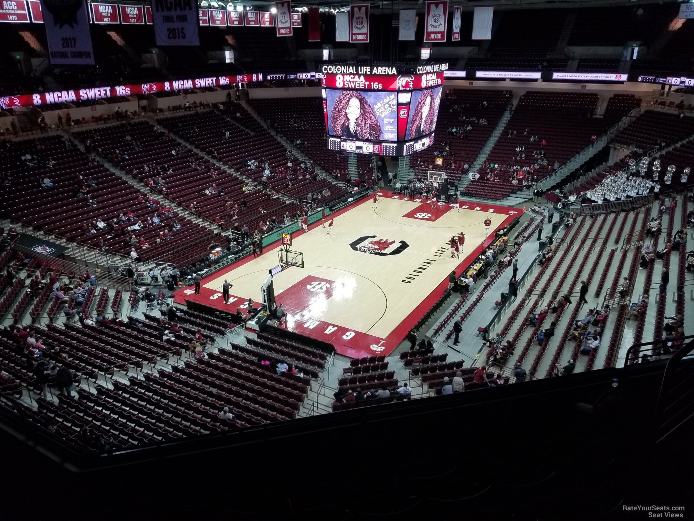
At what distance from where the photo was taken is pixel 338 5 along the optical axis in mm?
34562

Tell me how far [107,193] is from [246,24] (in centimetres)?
1389

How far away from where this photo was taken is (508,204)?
3369cm

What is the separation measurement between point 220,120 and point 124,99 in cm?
699

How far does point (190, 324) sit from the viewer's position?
1788cm

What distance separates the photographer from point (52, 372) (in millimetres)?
12844

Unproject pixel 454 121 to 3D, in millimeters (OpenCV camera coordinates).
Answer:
(9364, -12121, 42281)

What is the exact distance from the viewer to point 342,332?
59.2 ft

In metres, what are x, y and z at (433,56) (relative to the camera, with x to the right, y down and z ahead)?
(8.20, -19.20, 45.81)

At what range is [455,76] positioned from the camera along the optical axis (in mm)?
41219

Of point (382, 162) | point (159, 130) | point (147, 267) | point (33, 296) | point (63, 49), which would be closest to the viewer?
point (63, 49)

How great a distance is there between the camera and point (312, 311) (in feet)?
64.3

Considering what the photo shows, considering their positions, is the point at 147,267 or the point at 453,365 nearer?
the point at 453,365

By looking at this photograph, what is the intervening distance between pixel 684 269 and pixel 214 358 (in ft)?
52.4

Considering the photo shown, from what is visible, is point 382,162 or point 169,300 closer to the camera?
point 169,300

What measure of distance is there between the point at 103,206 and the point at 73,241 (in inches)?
143

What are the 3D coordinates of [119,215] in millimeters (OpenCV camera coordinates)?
(-11783, -2310, 25172)

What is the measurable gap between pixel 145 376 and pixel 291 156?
26768 mm

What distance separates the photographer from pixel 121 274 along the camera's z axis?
21.6 metres

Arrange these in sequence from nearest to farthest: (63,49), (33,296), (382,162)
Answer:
1. (63,49)
2. (33,296)
3. (382,162)

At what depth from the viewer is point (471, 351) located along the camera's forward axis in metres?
16.4

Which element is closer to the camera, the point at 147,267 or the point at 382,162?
the point at 147,267

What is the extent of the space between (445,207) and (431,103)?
1122 cm
